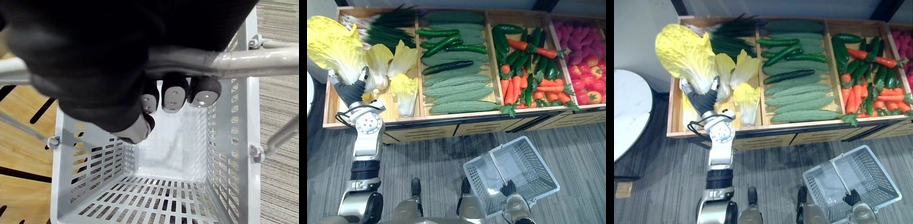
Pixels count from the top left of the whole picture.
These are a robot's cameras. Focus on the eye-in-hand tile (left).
How far is the basket handle at (243, 61) located from pixel (119, 182)? I need it in meters.
Answer:
Roughly 0.368 metres
Does pixel (8, 177) or the basket handle at (243, 61) sit farther from the camera?
Answer:
Pixel (8, 177)
How far into the scene is pixel (41, 32), counting from the camera? I need it in meters.
Answer:
Roughly 0.041 metres
distance from camera to pixel (87, 174)? I need it in meters.
Answer:
Roughly 0.289 metres
At what distance from the camera does pixel (55, 108) appear? I need it in meters.
Answer:
Roughly 0.398 metres
Order pixel (82, 173) and pixel (119, 182) by distance to the camera: which is closest?
Answer:
Pixel (82, 173)
